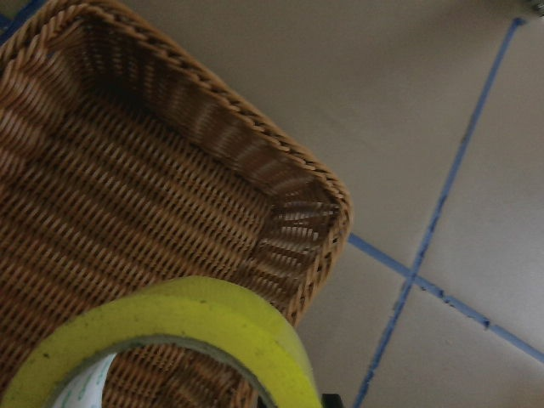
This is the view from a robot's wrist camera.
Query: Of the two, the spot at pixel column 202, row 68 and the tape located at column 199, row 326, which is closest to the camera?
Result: the tape located at column 199, row 326
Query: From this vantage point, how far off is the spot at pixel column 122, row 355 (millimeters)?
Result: 294 mm
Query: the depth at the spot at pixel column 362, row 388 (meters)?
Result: 0.389 m
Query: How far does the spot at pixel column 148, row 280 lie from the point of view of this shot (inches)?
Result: 12.0 in
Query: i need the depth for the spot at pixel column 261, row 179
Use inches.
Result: 12.7 in
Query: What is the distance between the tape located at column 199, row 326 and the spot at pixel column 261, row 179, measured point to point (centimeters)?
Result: 19.2 cm
